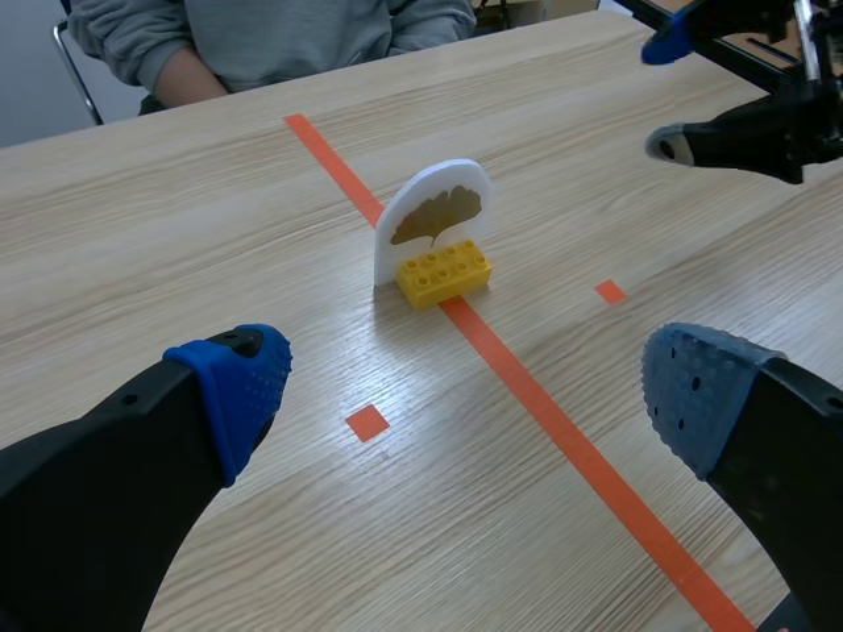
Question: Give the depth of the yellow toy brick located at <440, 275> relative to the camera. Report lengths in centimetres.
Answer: 37.6 centimetres.

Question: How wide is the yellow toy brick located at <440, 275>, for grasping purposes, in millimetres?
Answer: 36 millimetres.

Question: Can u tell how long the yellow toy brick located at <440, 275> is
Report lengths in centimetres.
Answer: 6.8 centimetres.

